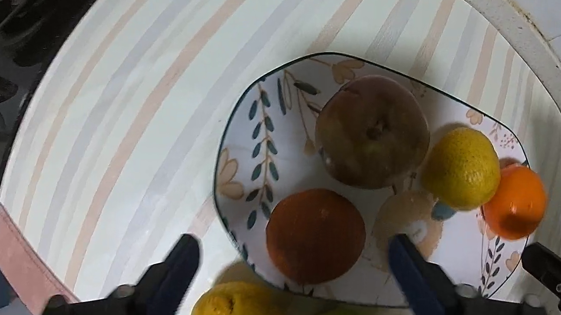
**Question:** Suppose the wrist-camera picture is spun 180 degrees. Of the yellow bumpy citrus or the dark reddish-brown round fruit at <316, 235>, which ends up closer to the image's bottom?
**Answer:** the yellow bumpy citrus

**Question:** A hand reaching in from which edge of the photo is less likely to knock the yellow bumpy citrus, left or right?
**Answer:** left

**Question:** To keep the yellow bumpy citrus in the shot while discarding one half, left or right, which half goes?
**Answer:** left

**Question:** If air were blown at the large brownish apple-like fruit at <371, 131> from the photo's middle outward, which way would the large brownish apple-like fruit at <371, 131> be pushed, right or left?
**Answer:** right

